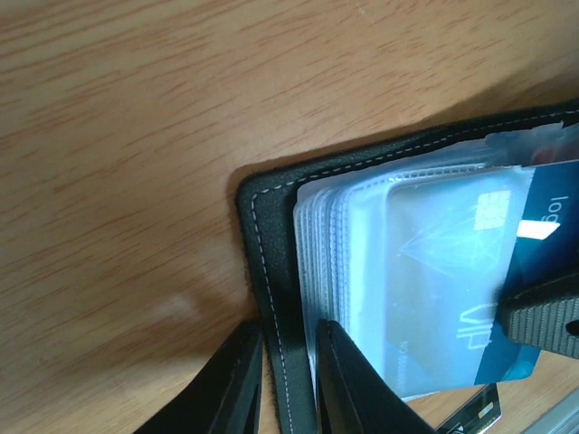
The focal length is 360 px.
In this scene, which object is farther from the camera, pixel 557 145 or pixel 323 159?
pixel 557 145

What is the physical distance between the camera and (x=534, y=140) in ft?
0.329

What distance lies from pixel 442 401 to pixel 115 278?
16.9cm

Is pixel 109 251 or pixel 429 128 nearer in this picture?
pixel 109 251

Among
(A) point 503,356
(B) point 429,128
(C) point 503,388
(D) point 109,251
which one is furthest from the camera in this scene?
(C) point 503,388

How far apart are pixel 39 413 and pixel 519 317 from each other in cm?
13.0

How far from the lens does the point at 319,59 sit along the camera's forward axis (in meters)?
0.072

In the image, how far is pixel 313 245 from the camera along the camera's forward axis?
84 millimetres

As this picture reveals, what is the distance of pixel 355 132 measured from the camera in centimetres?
8.3

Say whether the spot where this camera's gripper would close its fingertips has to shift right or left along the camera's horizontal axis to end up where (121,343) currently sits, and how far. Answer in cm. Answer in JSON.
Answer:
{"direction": "left", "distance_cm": 3.8}

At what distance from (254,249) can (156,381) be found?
0.142ft

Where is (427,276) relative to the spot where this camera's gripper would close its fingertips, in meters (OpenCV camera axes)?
(0.039, -0.016, 0.005)

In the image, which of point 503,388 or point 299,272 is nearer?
point 299,272

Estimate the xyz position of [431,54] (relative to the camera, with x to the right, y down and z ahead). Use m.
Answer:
(0.034, -0.038, 0.083)

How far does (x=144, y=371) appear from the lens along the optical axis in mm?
86

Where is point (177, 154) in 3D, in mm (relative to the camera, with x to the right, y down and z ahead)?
(-21, -12, 68)

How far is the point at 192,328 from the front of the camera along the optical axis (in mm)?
87

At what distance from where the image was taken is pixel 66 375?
7.8cm

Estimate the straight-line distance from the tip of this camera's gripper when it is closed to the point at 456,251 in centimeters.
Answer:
5.3

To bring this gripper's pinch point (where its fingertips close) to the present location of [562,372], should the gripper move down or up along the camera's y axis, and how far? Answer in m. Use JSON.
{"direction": "down", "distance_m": 0.072}

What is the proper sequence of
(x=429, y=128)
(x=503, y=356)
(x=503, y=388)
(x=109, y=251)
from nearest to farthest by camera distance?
(x=109, y=251) → (x=429, y=128) → (x=503, y=356) → (x=503, y=388)

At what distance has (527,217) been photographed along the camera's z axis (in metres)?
0.097

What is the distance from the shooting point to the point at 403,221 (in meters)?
0.089

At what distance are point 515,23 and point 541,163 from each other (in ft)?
0.124

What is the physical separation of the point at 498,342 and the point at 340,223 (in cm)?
8.3

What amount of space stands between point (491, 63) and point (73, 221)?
105mm

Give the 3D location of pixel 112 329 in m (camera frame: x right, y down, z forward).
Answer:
(-0.038, 0.025, 0.078)
